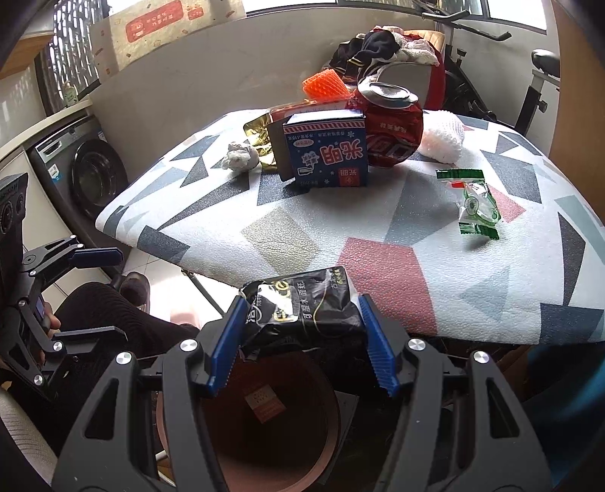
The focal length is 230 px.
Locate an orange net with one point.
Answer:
(325, 85)

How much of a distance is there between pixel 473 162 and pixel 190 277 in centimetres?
65.3

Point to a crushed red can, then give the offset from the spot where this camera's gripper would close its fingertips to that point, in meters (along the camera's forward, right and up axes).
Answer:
(393, 129), offset (0.097, 0.102, 0.164)

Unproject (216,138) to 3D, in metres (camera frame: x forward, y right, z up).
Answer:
(0.513, -0.215, 0.260)

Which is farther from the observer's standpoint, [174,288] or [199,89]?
[199,89]

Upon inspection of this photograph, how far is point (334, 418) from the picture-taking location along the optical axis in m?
0.211

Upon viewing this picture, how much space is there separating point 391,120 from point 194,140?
53.8cm

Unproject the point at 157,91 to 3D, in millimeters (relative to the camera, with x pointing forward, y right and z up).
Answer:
(927, -831, 864)

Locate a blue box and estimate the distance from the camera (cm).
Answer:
(327, 150), 22.9 cm

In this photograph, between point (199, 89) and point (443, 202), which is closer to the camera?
point (443, 202)

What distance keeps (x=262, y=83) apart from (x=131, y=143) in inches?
35.28

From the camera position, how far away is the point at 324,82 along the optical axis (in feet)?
0.971

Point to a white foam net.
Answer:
(442, 138)

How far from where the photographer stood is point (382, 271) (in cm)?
16.6

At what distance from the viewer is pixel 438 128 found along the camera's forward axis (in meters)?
0.231

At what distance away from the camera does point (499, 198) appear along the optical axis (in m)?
0.196

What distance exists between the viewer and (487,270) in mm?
143

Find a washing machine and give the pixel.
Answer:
[85, 176]

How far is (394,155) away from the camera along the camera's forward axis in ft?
0.820

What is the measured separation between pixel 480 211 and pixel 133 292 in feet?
3.535

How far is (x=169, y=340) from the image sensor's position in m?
0.366

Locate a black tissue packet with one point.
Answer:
[303,309]
